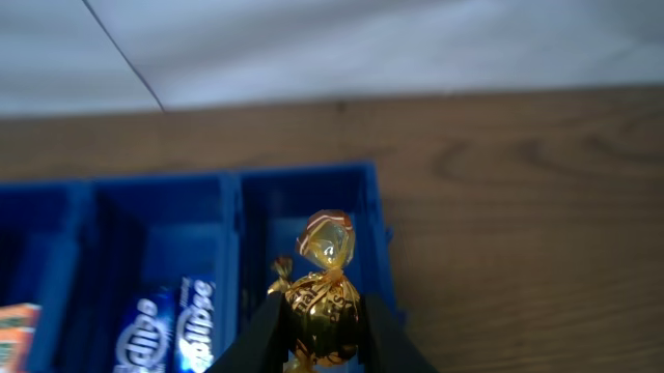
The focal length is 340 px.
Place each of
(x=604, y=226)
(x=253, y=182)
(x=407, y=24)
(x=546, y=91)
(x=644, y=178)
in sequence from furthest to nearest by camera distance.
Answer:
(x=546, y=91)
(x=644, y=178)
(x=604, y=226)
(x=407, y=24)
(x=253, y=182)

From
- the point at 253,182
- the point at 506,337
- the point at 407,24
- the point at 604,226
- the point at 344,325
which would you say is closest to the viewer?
the point at 344,325

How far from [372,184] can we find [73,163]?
0.974ft

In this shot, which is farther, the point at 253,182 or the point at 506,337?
the point at 506,337

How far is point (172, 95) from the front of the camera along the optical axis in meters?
0.343

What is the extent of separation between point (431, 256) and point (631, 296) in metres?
0.167

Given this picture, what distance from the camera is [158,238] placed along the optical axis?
29.0 centimetres

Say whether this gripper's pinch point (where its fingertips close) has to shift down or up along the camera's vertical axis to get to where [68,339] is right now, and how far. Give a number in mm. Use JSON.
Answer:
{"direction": "down", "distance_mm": 55}

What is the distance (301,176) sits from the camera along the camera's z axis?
23.8 cm

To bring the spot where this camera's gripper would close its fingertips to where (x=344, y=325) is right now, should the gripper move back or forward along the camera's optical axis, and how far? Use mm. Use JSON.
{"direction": "back", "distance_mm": 17}

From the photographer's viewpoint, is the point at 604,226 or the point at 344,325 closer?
the point at 344,325

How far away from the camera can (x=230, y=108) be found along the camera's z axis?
362 millimetres

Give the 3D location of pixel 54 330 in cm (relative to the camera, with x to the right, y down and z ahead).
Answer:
(-15.0, 7.7, 18.4)

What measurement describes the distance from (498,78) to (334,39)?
186mm

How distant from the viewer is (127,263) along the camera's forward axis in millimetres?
258

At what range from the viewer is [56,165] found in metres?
0.327

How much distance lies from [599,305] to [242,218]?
294 millimetres

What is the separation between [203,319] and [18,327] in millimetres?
115

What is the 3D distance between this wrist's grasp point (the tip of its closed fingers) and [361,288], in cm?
18.1

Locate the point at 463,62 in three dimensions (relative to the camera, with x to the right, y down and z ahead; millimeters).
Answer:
(131, -125, 333)

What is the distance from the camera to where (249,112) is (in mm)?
359

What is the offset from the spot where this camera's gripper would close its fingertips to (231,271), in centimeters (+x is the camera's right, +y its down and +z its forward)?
(-5.9, 1.9, 10.4)

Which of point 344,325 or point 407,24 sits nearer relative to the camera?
point 344,325

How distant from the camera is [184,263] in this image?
28.2 cm

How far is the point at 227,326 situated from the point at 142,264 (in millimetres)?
133

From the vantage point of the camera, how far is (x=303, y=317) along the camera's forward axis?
0.081m

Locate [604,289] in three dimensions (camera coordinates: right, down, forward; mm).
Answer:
(230, 84, 282)
